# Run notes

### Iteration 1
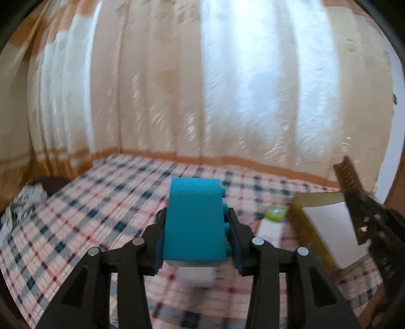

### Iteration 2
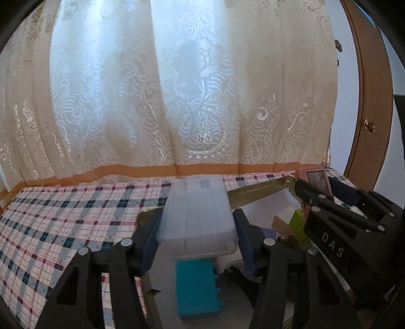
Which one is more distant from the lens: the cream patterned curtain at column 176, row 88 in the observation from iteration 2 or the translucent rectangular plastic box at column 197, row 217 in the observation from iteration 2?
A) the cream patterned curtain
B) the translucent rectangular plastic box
A
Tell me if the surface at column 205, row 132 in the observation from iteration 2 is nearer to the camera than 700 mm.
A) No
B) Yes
B
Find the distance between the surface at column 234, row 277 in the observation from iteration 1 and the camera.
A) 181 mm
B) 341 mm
A
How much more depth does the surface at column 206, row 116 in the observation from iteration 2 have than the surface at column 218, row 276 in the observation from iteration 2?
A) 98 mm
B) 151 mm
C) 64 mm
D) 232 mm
B
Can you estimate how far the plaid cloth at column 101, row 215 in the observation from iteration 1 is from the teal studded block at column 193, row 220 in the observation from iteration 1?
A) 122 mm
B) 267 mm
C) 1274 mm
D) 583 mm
B
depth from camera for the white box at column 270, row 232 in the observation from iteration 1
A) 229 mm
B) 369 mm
A
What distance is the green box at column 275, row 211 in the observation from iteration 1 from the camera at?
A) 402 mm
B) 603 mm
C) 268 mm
C
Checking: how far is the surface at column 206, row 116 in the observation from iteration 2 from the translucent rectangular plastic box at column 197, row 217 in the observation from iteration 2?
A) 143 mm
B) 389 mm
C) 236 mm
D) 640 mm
C
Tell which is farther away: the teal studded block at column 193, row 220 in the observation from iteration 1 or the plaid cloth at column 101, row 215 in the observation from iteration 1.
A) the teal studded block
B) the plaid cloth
B
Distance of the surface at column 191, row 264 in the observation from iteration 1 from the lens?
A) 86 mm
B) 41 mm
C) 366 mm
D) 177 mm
A
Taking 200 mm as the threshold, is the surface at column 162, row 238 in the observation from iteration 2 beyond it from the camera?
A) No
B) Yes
A
